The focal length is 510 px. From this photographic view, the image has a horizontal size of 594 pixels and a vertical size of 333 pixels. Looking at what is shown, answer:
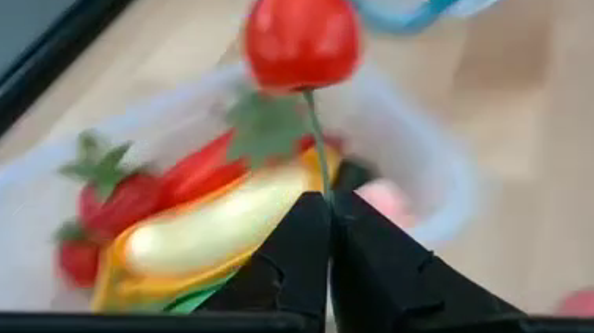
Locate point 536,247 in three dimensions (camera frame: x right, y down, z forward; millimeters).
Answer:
(99, 33, 216)

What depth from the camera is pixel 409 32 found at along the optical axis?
311 mm

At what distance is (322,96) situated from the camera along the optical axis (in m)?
0.233

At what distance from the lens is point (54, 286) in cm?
21.5

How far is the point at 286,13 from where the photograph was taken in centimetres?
9.4

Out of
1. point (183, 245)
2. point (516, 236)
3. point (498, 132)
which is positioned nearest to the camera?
point (183, 245)

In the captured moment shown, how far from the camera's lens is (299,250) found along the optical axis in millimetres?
77

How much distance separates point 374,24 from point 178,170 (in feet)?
0.538

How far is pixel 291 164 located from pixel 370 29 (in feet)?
0.473

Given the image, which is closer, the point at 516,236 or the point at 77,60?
the point at 516,236

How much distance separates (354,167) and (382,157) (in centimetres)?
1.3

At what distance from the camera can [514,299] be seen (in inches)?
8.01

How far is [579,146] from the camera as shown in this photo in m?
0.245

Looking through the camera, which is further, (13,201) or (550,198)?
(550,198)

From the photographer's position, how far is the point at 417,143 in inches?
7.62

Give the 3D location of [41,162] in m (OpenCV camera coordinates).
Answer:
(-0.104, -0.002, 0.203)

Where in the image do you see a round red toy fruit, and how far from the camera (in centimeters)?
(304,32), 9.3 centimeters

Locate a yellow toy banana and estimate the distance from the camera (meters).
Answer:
[216, 228], 0.199 meters

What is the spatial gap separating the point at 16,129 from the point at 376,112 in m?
0.216
